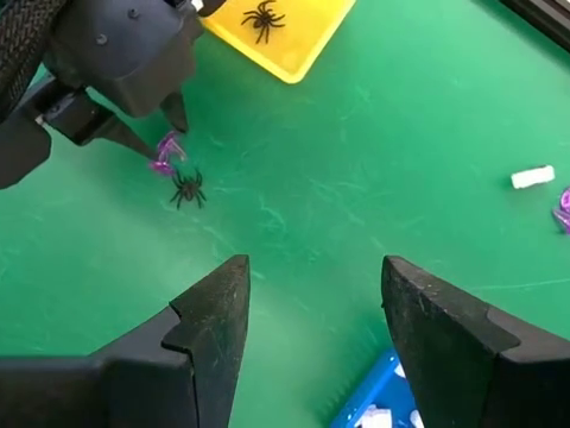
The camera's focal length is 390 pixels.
Prompt: The yellow plastic basket near (272, 29): how far in front of the fingers, along the direction the hand points (inches)?
Response: 9.8

Prompt: In the wrist cam, what up/down offset separates the end effector's pointing axis from the yellow plastic basket near (272, 29) (inches)?
Response: 3.3 up

Prompt: so is the yellow plastic basket near (272, 29) left of the tool tip or what
Write 1 for yes and 0 for no.
Response: 1

